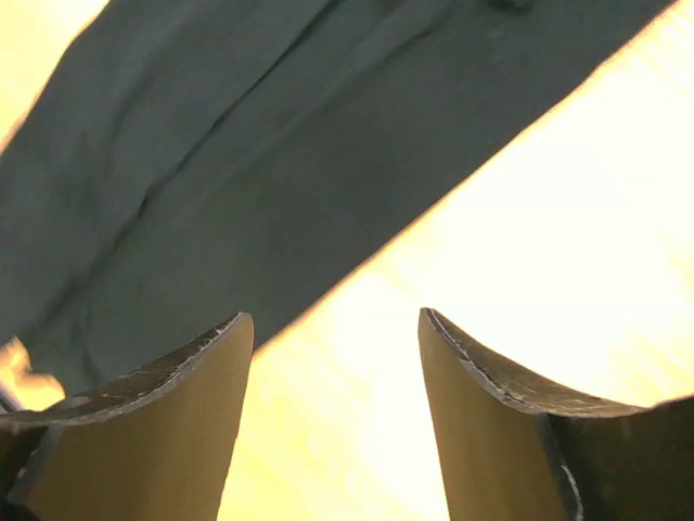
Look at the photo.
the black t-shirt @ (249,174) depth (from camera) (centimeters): 29.8
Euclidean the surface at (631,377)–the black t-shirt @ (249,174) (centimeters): 28.3
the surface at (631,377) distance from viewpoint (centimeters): 26.8
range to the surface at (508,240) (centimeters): 27.1
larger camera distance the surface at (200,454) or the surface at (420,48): surface at (420,48)
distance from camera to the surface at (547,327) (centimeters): 27.4
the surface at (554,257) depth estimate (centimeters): 26.7
